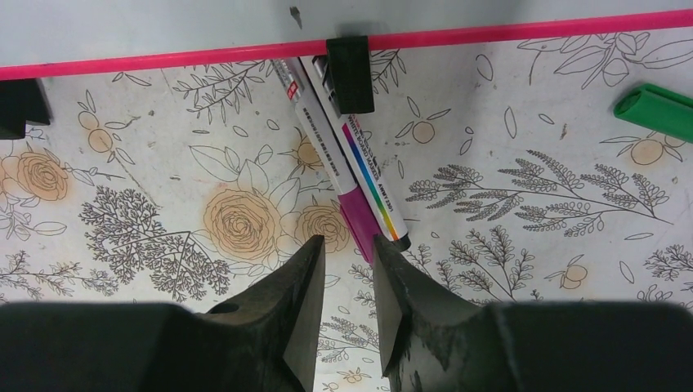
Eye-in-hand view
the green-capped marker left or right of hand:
right
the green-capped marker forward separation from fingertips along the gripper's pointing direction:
2.4 cm
